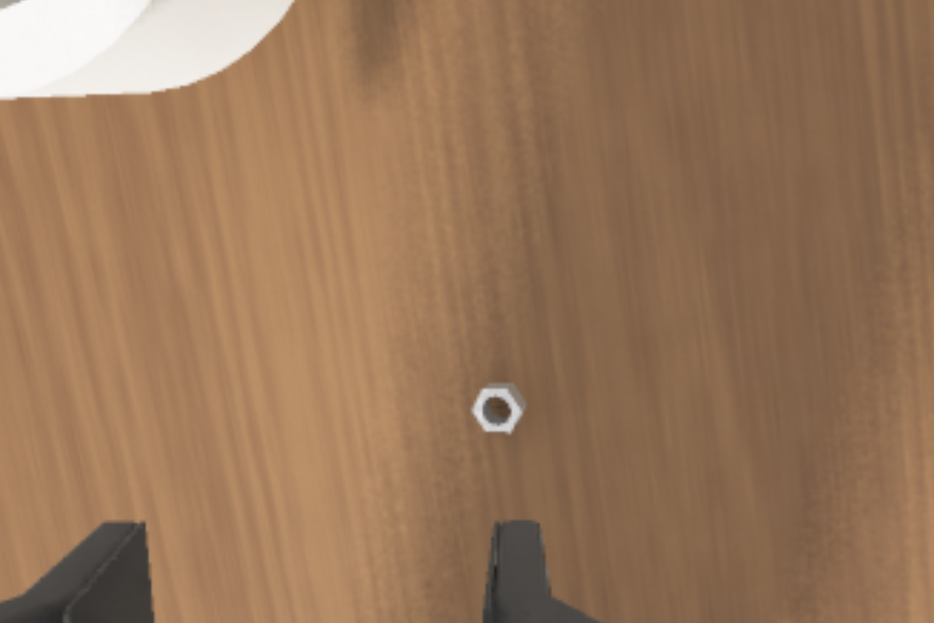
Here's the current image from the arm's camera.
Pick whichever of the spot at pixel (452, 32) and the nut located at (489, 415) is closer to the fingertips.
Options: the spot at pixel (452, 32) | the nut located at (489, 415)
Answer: the nut located at (489, 415)
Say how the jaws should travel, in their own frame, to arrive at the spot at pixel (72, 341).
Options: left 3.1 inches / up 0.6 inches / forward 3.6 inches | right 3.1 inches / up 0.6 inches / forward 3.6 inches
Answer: left 3.1 inches / up 0.6 inches / forward 3.6 inches
